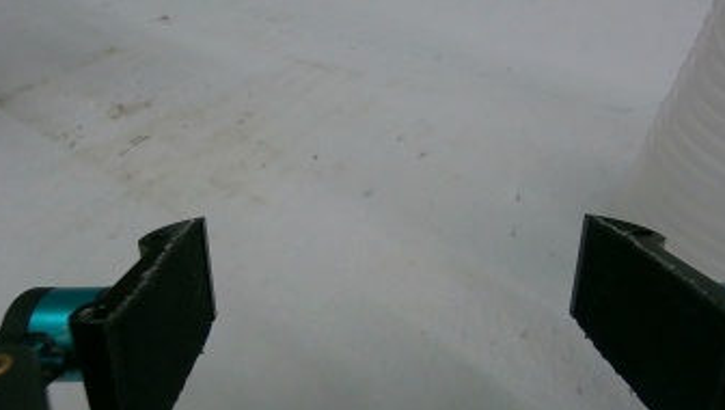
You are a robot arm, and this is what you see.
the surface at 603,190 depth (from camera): 177 millimeters
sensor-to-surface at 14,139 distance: 213 millimeters
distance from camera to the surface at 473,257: 154 millimeters
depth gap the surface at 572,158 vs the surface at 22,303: 121 millimeters
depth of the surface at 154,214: 173 millimeters
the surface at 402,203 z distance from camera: 174 millimeters
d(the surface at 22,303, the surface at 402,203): 125 millimeters
